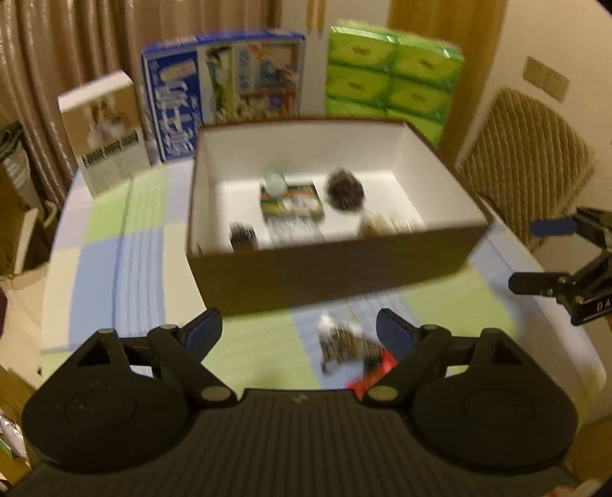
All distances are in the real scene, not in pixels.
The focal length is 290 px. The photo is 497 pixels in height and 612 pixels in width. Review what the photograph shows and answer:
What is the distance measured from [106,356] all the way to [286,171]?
42.5cm

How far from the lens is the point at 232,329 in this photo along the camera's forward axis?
306mm

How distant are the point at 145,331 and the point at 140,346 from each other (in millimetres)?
250

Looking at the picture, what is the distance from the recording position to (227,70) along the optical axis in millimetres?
404

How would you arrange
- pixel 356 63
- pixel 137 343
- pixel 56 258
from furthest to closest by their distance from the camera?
pixel 356 63 > pixel 56 258 > pixel 137 343

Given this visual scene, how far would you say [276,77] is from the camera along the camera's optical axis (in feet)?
1.467

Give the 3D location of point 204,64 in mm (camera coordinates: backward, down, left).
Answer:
(-379, -291, 155)

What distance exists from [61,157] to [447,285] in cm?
166.6

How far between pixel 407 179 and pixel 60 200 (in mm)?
1670

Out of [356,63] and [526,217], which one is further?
[526,217]

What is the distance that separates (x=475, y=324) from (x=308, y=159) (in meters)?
0.362

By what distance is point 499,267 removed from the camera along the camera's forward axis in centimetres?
38.8

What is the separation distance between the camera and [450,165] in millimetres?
359

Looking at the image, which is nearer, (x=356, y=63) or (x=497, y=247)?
(x=497, y=247)

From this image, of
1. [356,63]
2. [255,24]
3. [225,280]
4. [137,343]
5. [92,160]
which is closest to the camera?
[137,343]

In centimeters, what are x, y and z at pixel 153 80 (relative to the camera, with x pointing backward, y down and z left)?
(-36.2, -26.3, 23.6)

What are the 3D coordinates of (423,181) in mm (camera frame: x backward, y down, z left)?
(-422, -100, -198)

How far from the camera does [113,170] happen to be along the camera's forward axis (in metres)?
0.417

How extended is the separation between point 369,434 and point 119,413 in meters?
0.054

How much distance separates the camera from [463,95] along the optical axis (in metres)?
0.774

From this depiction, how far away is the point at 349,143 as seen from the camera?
45.0 centimetres

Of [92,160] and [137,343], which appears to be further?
[92,160]

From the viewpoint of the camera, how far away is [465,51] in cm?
63.3
